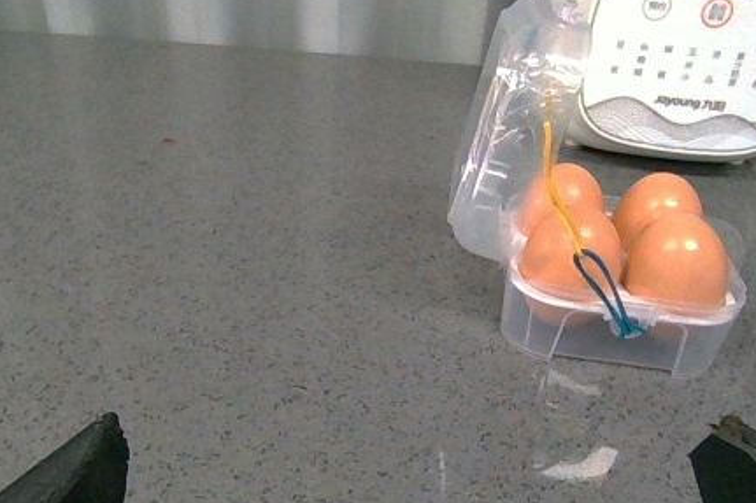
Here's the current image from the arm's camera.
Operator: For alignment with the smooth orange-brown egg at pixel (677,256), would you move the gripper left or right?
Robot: right
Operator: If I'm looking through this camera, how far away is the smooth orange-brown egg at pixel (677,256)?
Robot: 285 mm
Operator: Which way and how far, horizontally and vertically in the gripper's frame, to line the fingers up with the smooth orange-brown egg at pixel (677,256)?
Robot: right 126 mm and down 60 mm
